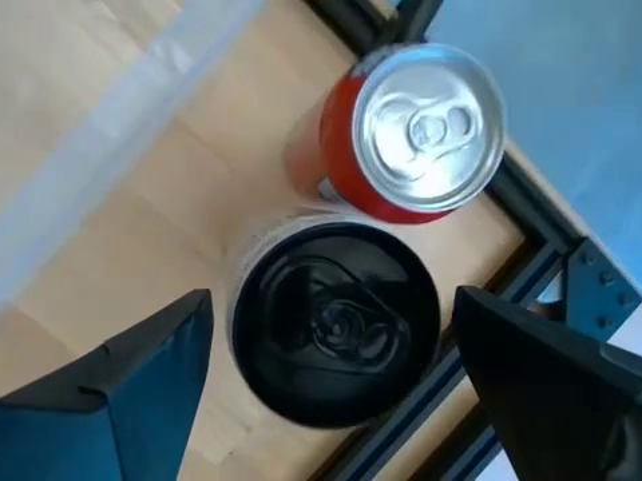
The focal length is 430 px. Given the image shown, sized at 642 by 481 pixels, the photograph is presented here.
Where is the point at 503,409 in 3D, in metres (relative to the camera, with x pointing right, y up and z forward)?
(0.036, -0.034, 0.089)

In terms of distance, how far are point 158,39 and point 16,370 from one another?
0.205 m

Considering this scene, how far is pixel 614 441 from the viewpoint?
0.064 m

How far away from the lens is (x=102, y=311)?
24.3cm

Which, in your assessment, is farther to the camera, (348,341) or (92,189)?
(92,189)

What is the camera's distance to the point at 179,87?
0.785 ft

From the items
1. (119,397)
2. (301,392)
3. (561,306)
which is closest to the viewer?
(119,397)

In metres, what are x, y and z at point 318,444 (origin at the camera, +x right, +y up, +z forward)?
(-0.002, -0.130, 0.277)

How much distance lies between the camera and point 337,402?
0.114 m

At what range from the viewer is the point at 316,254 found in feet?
0.376

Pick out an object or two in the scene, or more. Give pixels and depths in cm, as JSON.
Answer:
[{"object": "black can", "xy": [335, 321], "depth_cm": 11.6}, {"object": "red can", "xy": [412, 127], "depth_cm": 14.3}]

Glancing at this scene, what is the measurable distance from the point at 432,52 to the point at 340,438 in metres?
0.234

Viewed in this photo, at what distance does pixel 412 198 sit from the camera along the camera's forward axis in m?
0.147

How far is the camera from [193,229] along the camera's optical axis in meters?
0.249

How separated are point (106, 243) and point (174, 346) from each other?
7.42 inches

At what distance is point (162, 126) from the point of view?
24.0 centimetres

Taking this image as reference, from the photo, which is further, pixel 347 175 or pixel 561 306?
pixel 561 306

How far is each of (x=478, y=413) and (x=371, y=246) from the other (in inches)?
9.17
